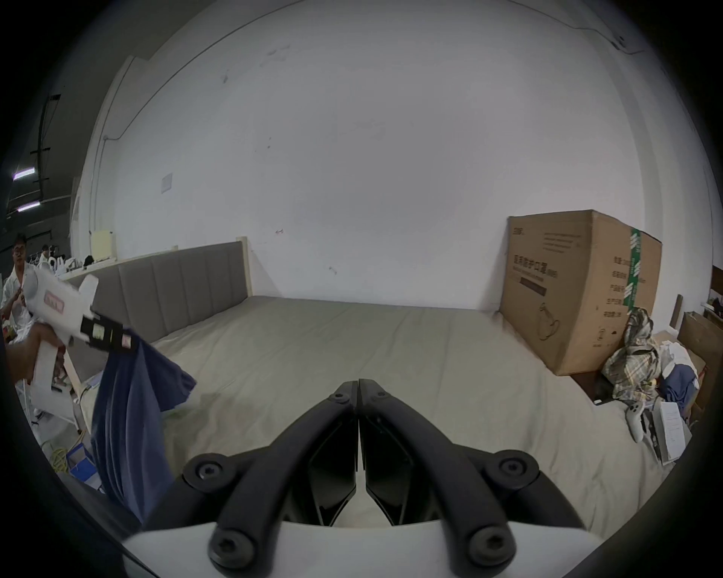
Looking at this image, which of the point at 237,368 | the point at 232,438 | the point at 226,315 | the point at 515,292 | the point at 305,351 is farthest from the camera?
the point at 226,315

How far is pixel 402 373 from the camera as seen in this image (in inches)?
21.77

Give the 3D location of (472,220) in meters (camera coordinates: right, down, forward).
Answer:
(0.551, -0.344, 0.936)

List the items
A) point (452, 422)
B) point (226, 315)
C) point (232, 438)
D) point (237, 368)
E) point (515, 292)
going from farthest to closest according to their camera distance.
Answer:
point (226, 315)
point (515, 292)
point (237, 368)
point (452, 422)
point (232, 438)

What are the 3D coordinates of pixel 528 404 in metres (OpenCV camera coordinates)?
(0.407, 0.281, 0.369)

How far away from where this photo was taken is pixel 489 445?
29.3 centimetres

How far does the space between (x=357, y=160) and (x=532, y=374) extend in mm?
1176

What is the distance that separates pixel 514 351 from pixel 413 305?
58.9 cm

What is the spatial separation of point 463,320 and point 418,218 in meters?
0.534

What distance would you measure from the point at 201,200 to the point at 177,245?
0.507 m

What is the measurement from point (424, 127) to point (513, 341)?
107.2 cm

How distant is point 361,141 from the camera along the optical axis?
943 millimetres

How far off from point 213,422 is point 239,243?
3.595 feet

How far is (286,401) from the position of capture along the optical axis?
1.438 ft

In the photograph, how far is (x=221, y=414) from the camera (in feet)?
1.191

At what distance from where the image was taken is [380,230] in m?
1.051

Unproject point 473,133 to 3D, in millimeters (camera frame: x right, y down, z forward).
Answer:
(569, -796, 801)

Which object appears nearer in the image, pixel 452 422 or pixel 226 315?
pixel 452 422

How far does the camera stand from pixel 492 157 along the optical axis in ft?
2.679

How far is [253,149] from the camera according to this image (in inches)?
41.89

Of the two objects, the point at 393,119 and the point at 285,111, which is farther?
the point at 285,111

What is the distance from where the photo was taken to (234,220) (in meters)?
1.215

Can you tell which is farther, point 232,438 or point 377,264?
point 377,264
